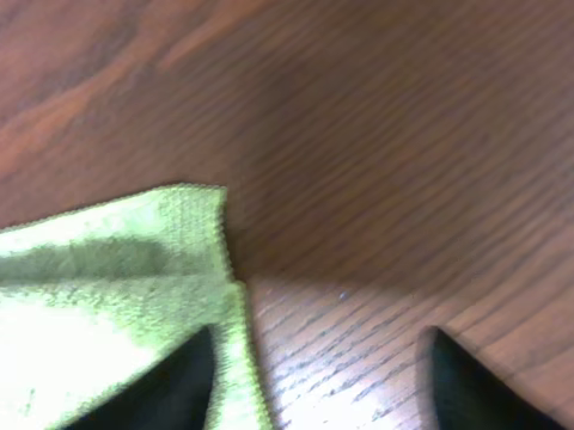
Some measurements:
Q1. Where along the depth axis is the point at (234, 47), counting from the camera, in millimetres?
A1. 146 millimetres

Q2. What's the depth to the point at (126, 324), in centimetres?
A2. 14.7 centimetres

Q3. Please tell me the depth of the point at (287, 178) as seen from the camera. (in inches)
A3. 5.6 inches

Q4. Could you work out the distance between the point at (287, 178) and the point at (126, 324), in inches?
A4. 3.1 inches

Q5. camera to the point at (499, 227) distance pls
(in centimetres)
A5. 13.2 centimetres

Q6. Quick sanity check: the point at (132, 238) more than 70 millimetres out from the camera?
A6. yes

